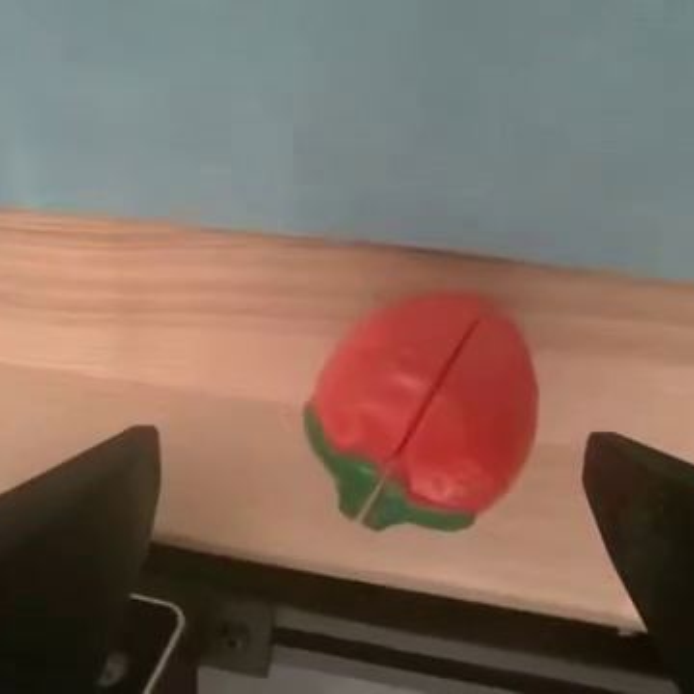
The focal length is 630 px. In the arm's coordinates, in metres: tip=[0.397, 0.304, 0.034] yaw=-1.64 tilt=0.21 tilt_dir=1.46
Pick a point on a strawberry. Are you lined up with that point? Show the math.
Strawberry: at (425, 409)
Where the gripper would land: (384, 450)
Gap right in the picture: about 0.006 m
Gap up in the picture: about 0.008 m
Picture right, in the arm's axes = (cos(yaw), sin(yaw)) = (cos(-1.64), sin(-1.64)) = (-0.069, -0.998)
Picture up, in the arm's axes = (-sin(yaw), cos(yaw)) = (0.998, -0.069)
Move = gap right * picture right + gap up * picture up = 0.006 * (-0.069, -0.998) + 0.008 * (0.998, -0.069) = (0.008, -0.007) m
Goal = tip + move = (0.397, 0.304) + (0.008, -0.007) = (0.405, 0.297) m
Distance to move = sqrt(0.008^2 + (-0.007)^2) = 0.011 m
Lined up (within 0.02 m)? 0.011 < 0.02, so yes
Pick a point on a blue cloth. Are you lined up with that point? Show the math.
Blue cloth: at (344, 116)
Where the gripper would land: (384, 450)
Gap right in the picture: about -0.014 m
Gap up in the picture: about 0.055 m
Picture right, in the arm's axes = (cos(yaw), sin(yaw)) = (cos(-1.64), sin(-1.64)) = (-0.069, -0.998)
Picture up, in the arm's axes = (-sin(yaw), cos(yaw)) = (0.998, -0.069)
Move = gap right * picture right + gap up * picture up = -0.014 * (-0.069, -0.998) + 0.055 * (0.998, -0.069) = (0.056, 0.010) m
Goal = tip + move = (0.397, 0.304) + (0.056, 0.010) = (0.453, 0.314) m
Distance to move = sqrt(0.056^2 + 0.010^2) = 0.057 m
Lined up (within 0.02 m)? 0.057 >= 0.02, so no
